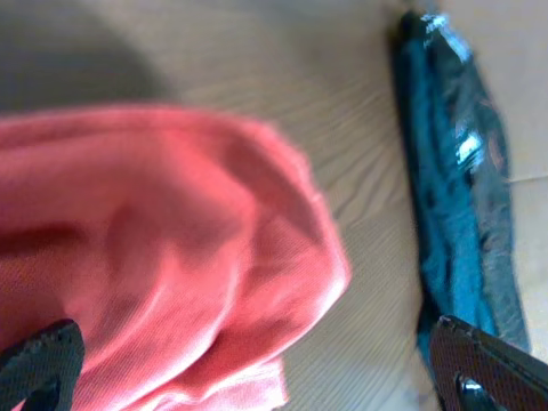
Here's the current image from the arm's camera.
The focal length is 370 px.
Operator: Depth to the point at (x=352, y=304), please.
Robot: ~12.9 inches.
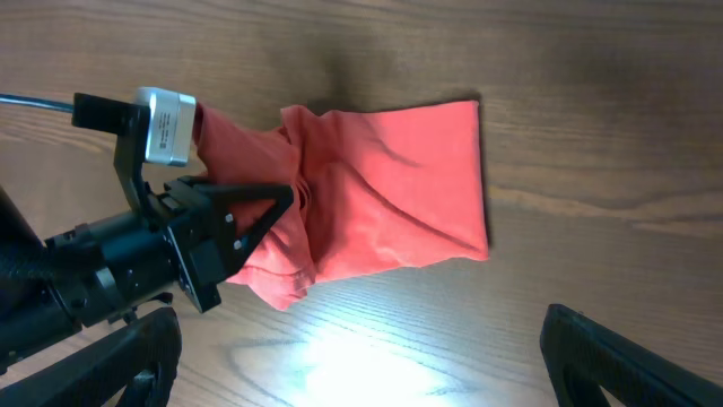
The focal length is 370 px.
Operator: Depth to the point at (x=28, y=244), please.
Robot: ~6.6 inches.
